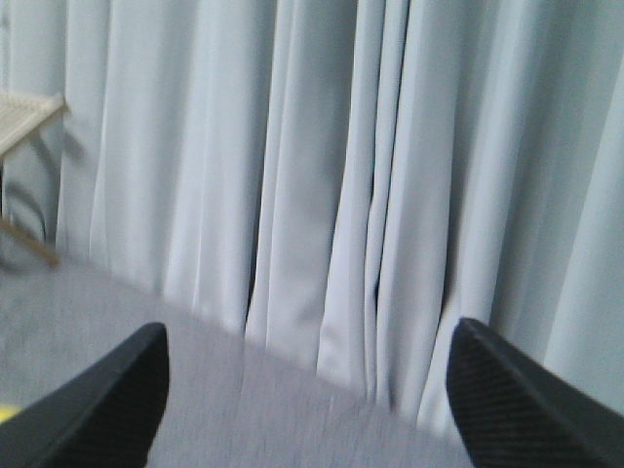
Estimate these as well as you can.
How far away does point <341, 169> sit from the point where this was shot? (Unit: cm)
61.3
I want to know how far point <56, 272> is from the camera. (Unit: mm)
807
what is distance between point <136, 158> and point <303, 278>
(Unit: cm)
36.1
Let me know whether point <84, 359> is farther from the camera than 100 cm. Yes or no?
no
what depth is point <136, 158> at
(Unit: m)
0.774
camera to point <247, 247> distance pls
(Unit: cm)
67.8
